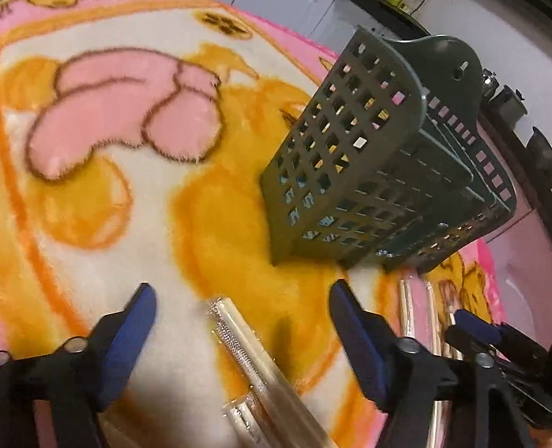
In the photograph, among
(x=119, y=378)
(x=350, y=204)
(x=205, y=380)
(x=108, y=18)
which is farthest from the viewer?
(x=108, y=18)

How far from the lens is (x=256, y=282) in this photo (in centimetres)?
15.1

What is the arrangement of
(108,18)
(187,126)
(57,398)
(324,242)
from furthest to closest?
(108,18) > (187,126) > (324,242) > (57,398)

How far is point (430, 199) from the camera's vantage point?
138 mm

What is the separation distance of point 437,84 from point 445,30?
1.527 meters

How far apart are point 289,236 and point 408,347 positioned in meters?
0.090

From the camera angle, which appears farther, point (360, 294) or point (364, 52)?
point (360, 294)

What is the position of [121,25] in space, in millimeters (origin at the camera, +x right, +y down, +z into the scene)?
(-153, -208, 216)

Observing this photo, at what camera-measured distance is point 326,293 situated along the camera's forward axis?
173 mm

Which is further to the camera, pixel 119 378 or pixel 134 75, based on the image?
pixel 134 75

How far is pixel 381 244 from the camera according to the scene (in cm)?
17.2

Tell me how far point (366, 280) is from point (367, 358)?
4.83 inches

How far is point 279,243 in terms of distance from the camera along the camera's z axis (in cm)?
16.1

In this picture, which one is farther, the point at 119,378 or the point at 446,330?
the point at 446,330

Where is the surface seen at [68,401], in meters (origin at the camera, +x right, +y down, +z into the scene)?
(-0.046, 0.043, 0.044)

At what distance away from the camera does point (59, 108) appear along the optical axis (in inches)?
5.30

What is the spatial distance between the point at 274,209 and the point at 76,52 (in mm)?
211

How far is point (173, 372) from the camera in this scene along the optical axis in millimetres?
106

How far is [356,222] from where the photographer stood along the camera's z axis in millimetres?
148

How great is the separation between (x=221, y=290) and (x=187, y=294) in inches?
0.70

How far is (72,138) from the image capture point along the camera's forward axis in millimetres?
132

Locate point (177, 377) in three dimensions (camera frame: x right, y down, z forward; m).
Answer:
(-0.040, 0.066, 0.105)

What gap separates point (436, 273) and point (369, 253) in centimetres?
13.3
